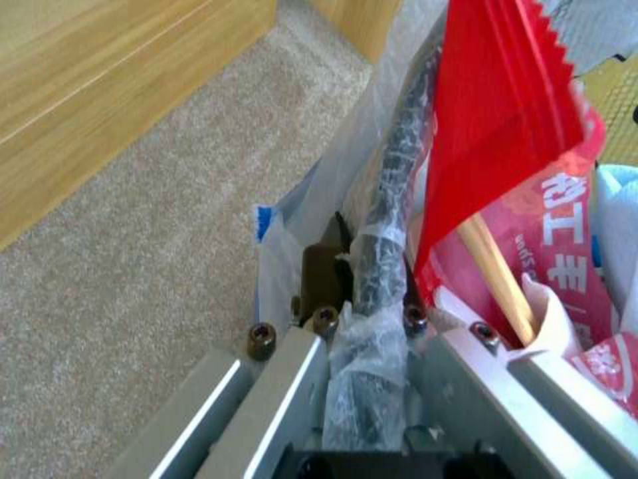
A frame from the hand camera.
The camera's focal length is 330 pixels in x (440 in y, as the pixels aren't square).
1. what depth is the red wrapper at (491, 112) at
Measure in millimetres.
81 millimetres.
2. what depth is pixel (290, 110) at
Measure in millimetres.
485 millimetres.
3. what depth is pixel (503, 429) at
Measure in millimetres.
66 millimetres.
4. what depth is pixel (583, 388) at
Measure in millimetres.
71 millimetres.
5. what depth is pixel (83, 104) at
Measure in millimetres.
324 millimetres.
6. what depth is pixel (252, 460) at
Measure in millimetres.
62 millimetres.
